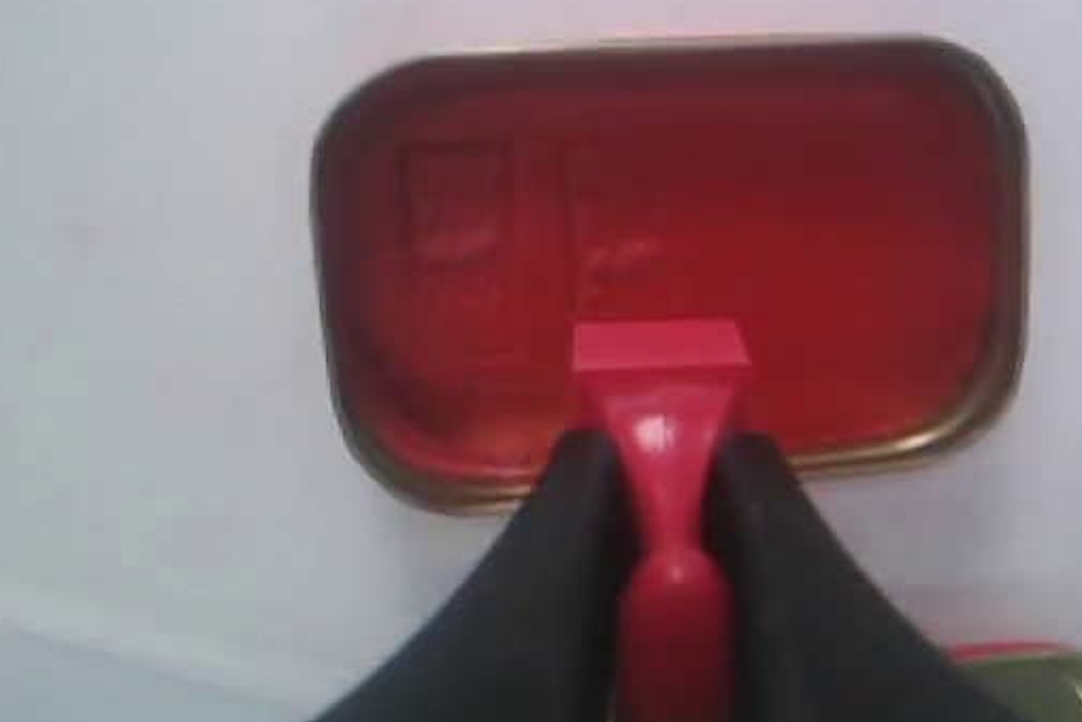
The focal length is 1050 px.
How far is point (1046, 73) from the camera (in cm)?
22.1
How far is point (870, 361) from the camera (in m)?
0.213
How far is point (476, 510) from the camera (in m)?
0.201
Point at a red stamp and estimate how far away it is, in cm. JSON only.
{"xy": [657, 373], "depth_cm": 11.3}
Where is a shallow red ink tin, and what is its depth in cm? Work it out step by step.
Pixel: (667, 222)
Opposite edges: (321, 292), (1026, 245)
Size in the image = √((1026 − 321)² + (292 − 245)²) = 707 px
Actual size ≈ 13.9 cm
Distance = focal length × actual size ÷ size in the image = 1050 × 13.9 ÷ 707 = 20.6 cm
